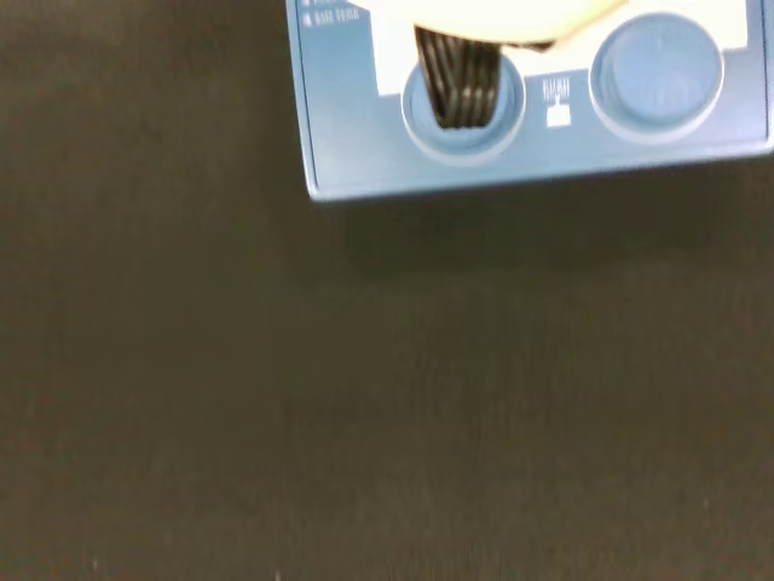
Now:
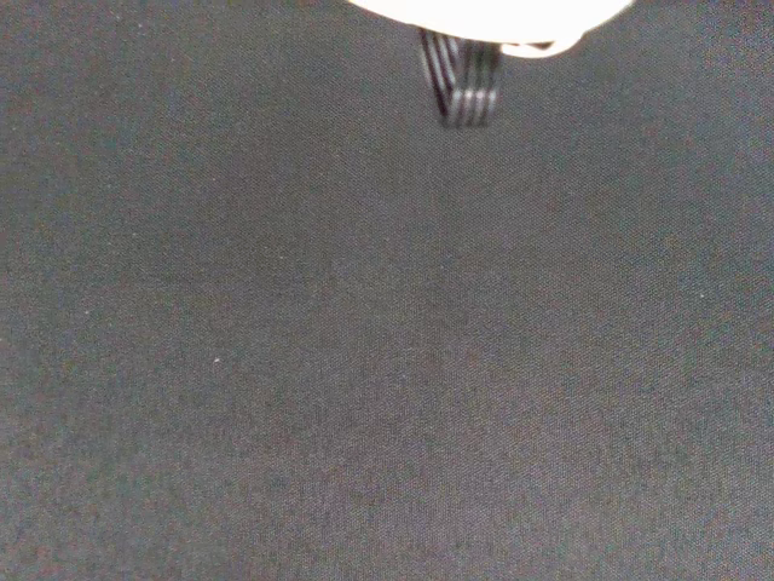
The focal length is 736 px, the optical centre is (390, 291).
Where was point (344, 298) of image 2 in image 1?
[381, 519]
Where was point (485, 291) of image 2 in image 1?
[506, 508]
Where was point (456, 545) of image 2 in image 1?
out of view
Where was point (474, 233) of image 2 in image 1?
[492, 455]
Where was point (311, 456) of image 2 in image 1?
out of view
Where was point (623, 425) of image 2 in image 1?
out of view
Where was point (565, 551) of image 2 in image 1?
out of view
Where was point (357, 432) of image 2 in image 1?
out of view
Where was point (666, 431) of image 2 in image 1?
out of view
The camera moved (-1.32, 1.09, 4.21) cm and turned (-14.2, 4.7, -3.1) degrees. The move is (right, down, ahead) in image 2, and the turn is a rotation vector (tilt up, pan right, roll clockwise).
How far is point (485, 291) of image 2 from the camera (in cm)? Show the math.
In image 1: (506, 508)
Lens distortion: small
Without the rotation = (506, 508) rotated by (14.2, -4.7, 3.1) degrees = (435, 323)
Disparity in x = 435 - 485 = -50 px
Pixels from centre = 435 - 390 = 45 px
Depth = (focal length * move right - pixels from centre * move ahead) / disparity = (736 * (-1.32) - 45 * 4.21) / (-50) = (-971.52 - 189.45) / (-50) = -1160.97 / (-50) = 23.2 cm
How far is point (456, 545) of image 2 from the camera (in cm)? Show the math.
In image 1: out of view, so can't triangulate
Depth ~ 22.8 cm
